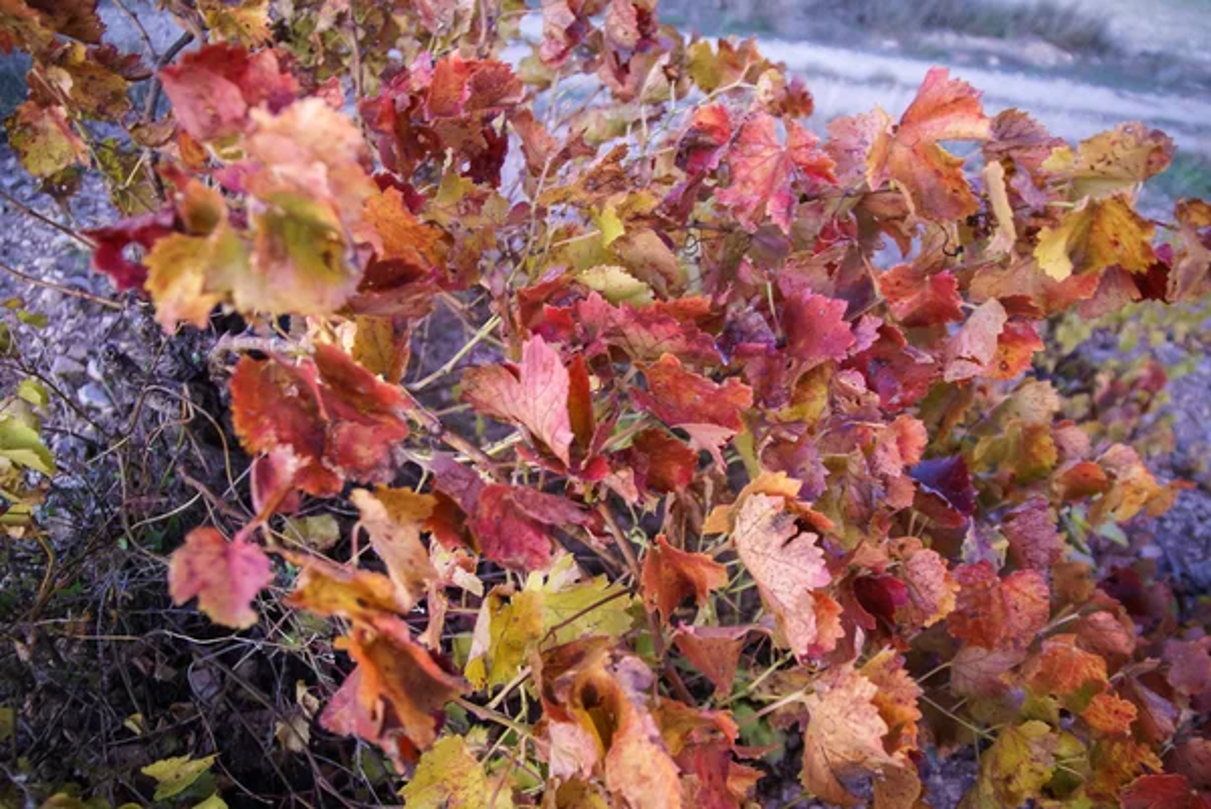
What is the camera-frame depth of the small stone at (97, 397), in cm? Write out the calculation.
Opposite edges: (76, 396), (111, 396)
Real span parallel to the image plane ≈ 4.7 cm
Span in pixels = 111 - 76 = 35 px
Focal length ≈ 930 px
Depth = focal length × real span / span in pixels = 930 × 4.7 / 35 = 124.9 cm
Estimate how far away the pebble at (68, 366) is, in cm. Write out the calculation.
Opposite edges: (53, 363), (85, 371)
Real span parallel to the image plane ≈ 4.8 cm
Span in pixels = √((85 - 53)² + (371 - 363)²) = 33 px
Depth = focal length × real span / span in pixels = 930 × 4.8 / 33 = 135.3 cm
